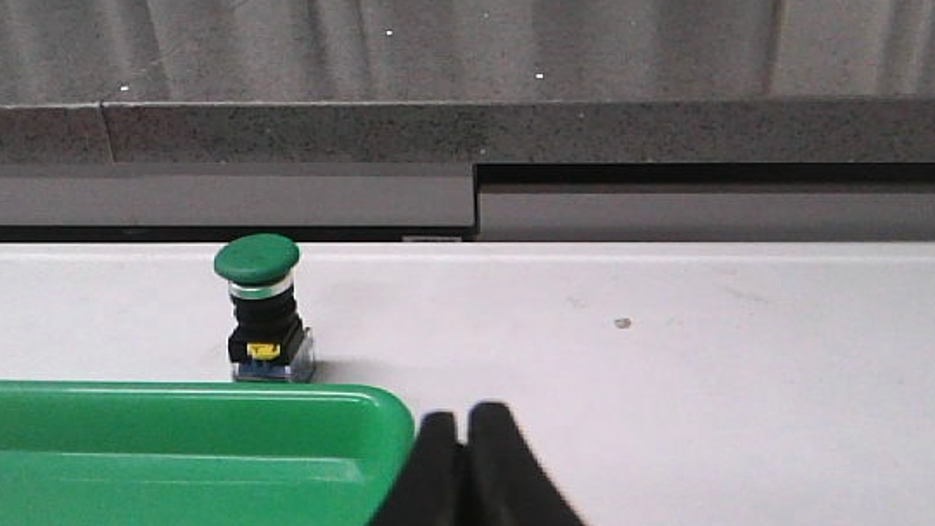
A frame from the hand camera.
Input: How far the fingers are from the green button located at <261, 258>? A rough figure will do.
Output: around 11 inches
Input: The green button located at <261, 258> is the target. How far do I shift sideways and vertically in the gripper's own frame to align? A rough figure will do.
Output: left 4 inches / down 3 inches
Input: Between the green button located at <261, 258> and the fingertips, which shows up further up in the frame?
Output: the green button located at <261, 258>
